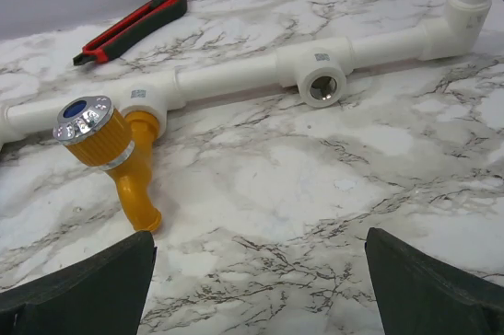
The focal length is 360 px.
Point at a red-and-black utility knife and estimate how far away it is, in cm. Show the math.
Location: (131, 26)
Edge pixels: (123, 20), (137, 41)
Size in pixels = √((137 - 123)² + (41 - 20)²) = 25 px
Actual size ≈ 2.8 cm
Depth = focal length × actual size / size in pixels = 360 × 2.8 / 25 = 40.3 cm
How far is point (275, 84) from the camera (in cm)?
31.9
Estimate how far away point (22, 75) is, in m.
0.397
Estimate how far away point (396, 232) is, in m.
0.230
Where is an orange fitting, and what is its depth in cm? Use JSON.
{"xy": [123, 157], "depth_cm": 22.3}
